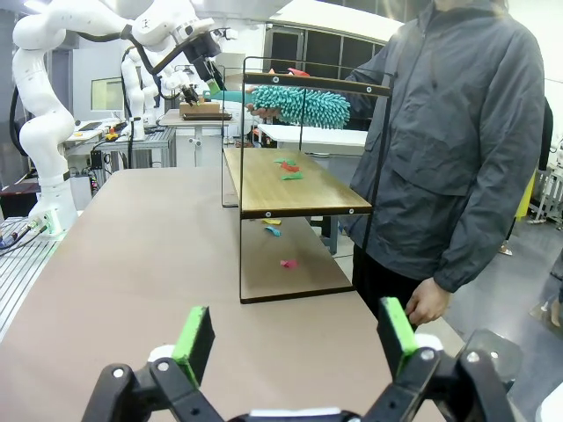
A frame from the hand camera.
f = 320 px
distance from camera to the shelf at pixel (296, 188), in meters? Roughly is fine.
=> 0.53 m
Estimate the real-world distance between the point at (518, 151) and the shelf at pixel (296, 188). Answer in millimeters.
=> 386 mm
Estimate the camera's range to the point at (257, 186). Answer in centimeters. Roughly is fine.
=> 53 cm
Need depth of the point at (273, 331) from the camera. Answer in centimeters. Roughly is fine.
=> 44 cm
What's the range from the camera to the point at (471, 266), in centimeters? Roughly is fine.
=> 47 cm
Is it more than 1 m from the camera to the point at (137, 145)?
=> Yes
